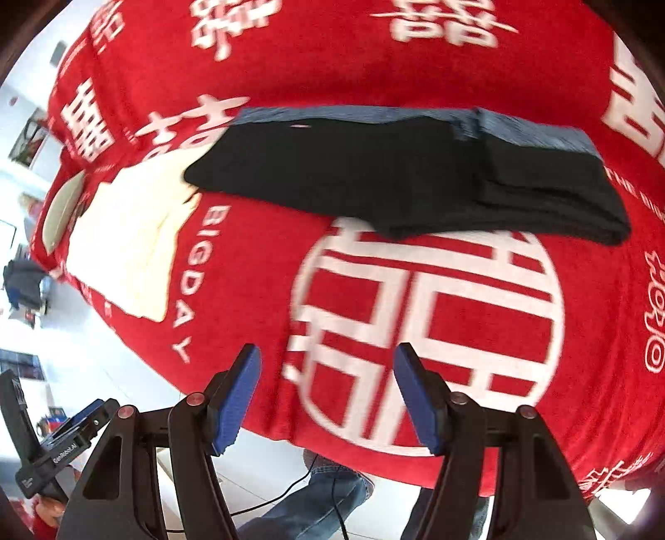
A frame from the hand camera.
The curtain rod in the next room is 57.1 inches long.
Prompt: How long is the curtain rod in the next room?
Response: The curtain rod is 57.1 inches long.

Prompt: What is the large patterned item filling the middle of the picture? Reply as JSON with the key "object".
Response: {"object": "red blanket with white characters"}

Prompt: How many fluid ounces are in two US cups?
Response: 16 fluid ounces

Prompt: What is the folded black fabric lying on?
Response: The red blanket

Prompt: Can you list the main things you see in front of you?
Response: Red blanket, folded black fabric, cream fabric, pale oval object, grippers, a person's legs, black cable

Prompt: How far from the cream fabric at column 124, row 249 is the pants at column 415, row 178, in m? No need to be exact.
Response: 0.46m

